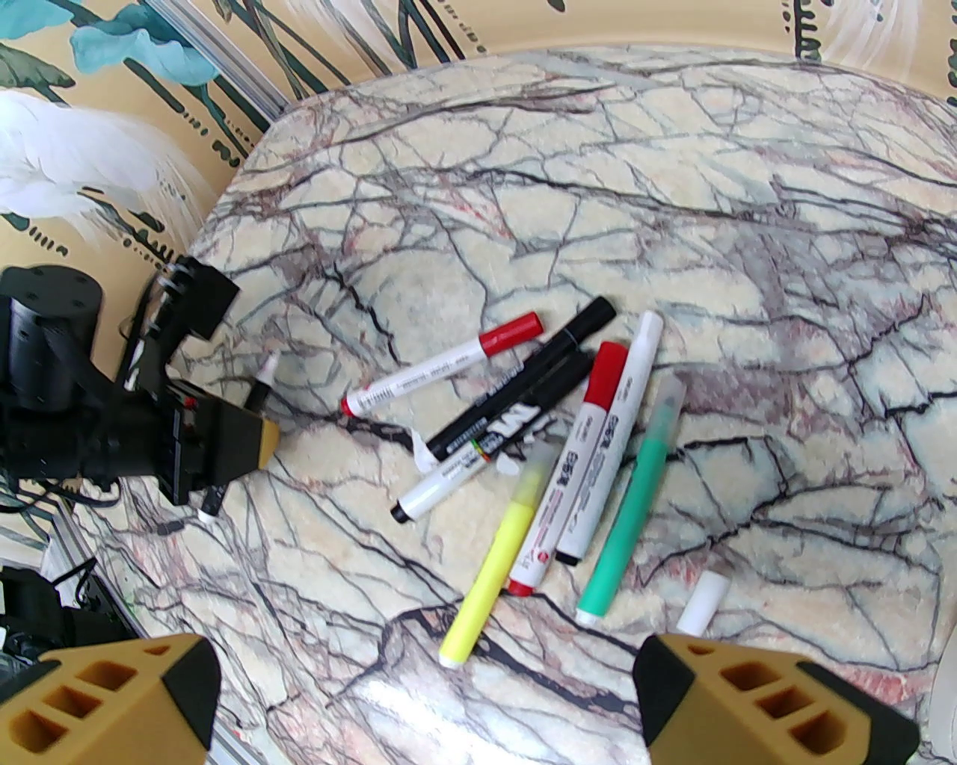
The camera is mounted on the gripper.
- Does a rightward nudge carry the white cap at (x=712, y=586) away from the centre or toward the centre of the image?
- Away from the centre.
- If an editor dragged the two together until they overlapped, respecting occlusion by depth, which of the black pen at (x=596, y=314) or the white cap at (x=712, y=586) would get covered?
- The black pen.
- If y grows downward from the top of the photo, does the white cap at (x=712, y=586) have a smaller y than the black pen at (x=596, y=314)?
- No.
